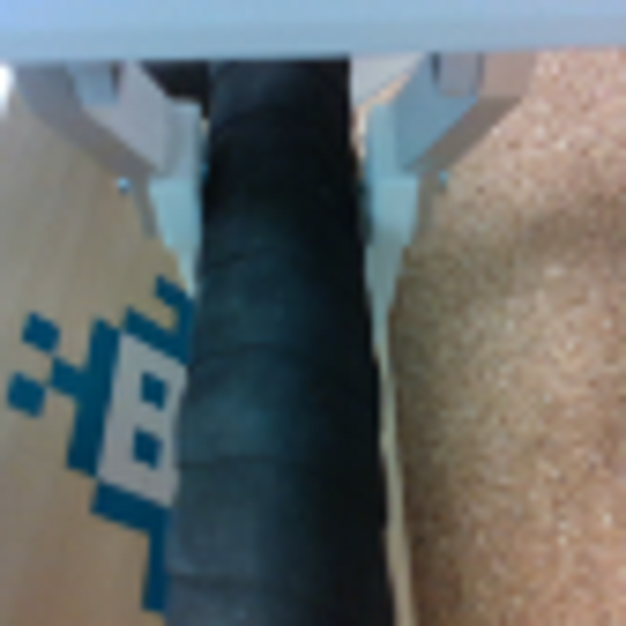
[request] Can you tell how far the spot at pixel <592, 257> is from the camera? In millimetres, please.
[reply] Depth: 269 millimetres.
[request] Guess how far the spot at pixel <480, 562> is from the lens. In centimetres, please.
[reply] 24.2 centimetres, roughly.
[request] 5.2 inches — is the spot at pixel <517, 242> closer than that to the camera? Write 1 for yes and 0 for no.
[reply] 0
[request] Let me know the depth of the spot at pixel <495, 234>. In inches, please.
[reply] 11.9 inches, roughly.
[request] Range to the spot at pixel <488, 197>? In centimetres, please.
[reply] 31.3 centimetres from the camera.
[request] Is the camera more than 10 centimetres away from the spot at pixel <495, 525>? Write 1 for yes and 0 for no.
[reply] 1
